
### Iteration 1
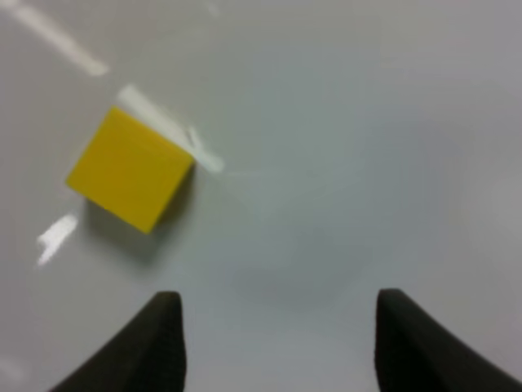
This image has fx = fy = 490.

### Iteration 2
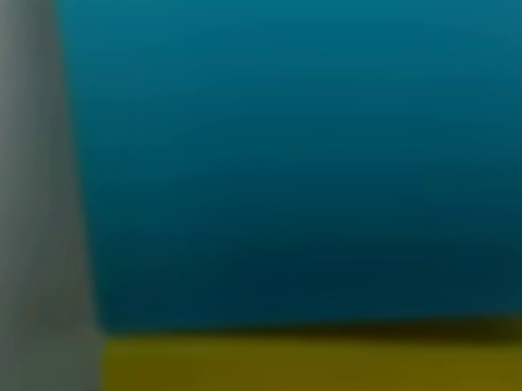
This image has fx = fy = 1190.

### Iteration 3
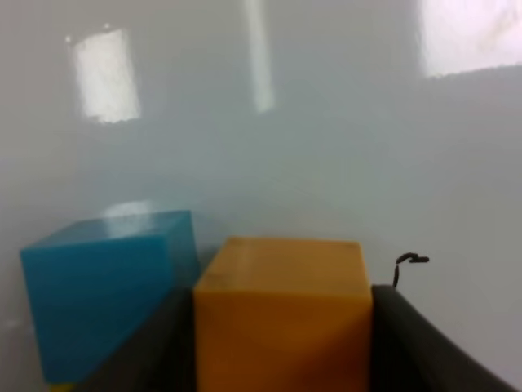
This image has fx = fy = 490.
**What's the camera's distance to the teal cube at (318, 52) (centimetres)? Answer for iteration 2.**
That's 9.2 centimetres.

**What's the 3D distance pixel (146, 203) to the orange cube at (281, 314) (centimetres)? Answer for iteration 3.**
Roughly 8.5 centimetres.

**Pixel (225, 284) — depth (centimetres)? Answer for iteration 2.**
It's about 9.6 centimetres away.

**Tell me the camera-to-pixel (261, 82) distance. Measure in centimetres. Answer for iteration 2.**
About 9.3 centimetres.

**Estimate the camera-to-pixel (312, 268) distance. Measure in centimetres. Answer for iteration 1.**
The camera is 26.9 centimetres from pixel (312, 268).

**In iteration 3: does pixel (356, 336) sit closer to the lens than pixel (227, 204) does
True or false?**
true

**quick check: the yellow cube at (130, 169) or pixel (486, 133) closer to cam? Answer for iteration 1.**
Going with the yellow cube at (130, 169).

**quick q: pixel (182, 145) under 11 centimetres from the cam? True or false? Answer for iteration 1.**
false

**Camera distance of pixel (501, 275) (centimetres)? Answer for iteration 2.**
It's roughly 9.4 centimetres from the lens.

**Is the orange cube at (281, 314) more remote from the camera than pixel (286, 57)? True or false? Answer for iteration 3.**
false

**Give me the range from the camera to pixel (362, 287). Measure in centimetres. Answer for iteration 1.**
That's 27.1 centimetres.

